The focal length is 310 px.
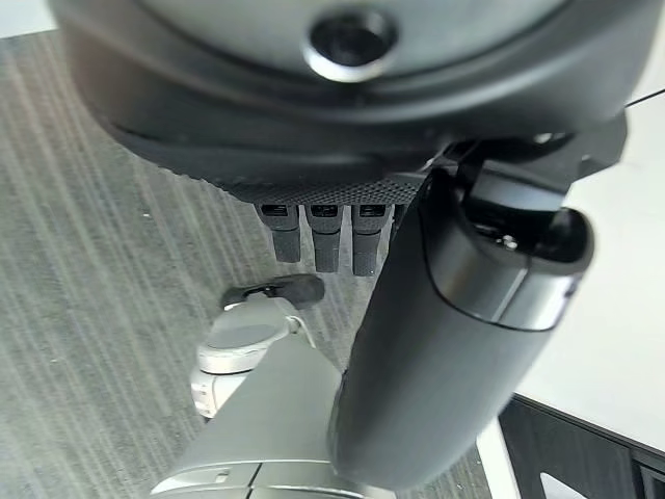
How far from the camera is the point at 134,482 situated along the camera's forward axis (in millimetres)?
505

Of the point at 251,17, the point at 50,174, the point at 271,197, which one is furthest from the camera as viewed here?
the point at 50,174

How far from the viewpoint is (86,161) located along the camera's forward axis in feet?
1.509

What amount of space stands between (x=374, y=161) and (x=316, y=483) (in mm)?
101

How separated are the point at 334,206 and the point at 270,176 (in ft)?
0.229

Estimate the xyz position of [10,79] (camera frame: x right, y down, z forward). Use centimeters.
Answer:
(-47.3, -25.5, 42.6)

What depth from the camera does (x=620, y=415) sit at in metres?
0.402

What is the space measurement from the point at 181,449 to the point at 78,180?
0.451 m

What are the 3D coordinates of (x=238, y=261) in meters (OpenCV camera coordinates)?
(-0.185, 0.000, 0.530)

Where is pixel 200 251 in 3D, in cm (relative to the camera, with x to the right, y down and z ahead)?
(-24.1, -1.7, 51.2)

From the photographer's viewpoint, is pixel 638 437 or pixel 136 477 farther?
pixel 136 477

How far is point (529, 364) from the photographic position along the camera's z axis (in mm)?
61

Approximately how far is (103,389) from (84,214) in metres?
0.269

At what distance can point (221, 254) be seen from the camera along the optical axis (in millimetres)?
522

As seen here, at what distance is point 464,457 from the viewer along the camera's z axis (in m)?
0.696

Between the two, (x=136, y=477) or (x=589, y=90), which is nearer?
(x=589, y=90)

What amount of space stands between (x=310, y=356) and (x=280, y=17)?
17.5cm

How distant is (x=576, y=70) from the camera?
1.62 inches

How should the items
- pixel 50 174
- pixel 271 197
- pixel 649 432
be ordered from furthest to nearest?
pixel 50 174, pixel 649 432, pixel 271 197

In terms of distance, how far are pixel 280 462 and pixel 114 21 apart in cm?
12.5

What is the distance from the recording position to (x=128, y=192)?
0.478 meters

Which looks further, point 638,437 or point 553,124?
point 638,437

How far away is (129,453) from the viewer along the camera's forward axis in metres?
0.501
